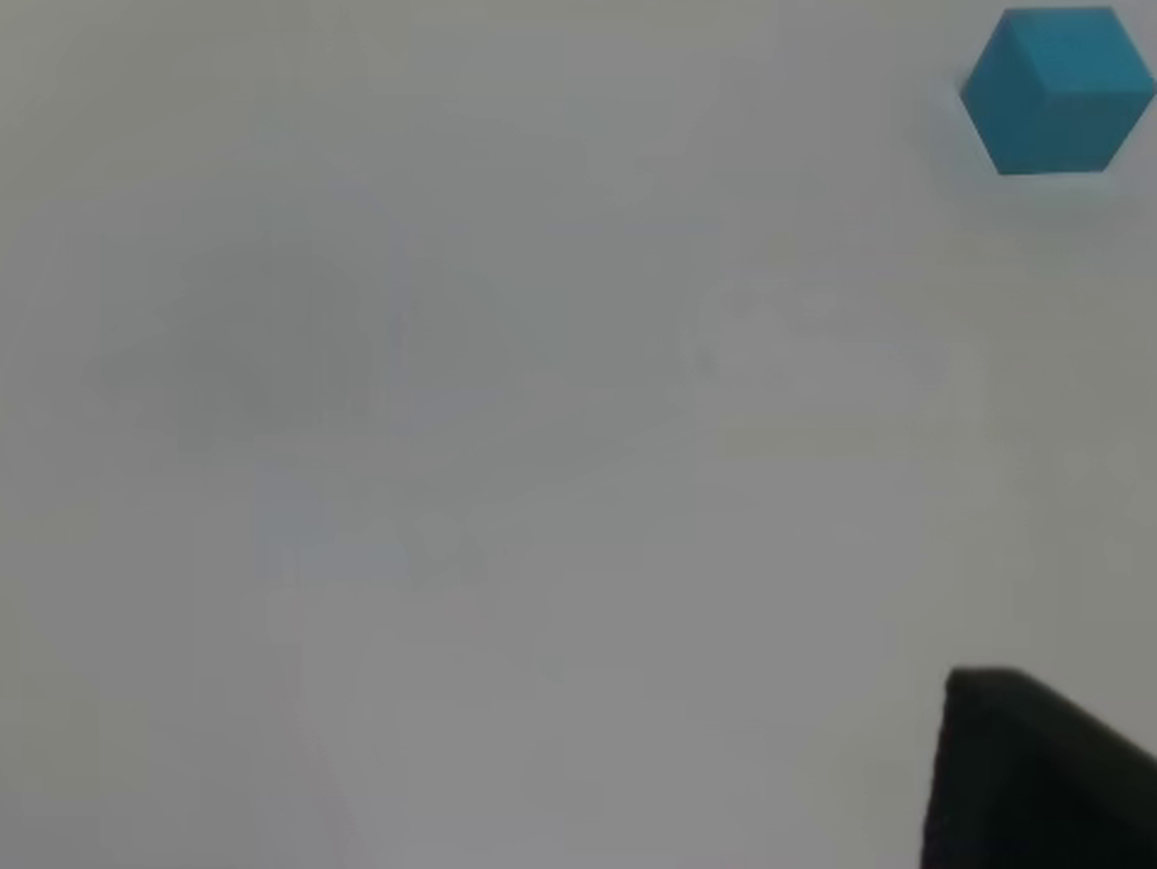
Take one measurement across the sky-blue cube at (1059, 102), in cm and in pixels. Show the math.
Actual span ≈ 5.4 cm
Endpoints: (1059, 8), (1059, 171)
Span in the image = 171 − 8 = 163 px
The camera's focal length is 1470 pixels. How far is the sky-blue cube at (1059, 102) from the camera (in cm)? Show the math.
Distance = focal length × actual span ÷ span in the image = 1470 × 5.4 ÷ 163 = 48.7 cm
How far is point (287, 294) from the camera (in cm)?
44.3
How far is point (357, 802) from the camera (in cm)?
34.9
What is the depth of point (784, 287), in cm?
46.4
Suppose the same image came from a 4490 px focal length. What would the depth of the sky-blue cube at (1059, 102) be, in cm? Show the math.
Distance = focal length × actual span ÷ span in the image = 4490 × 5.4 ÷ 163 = 148.7 cm
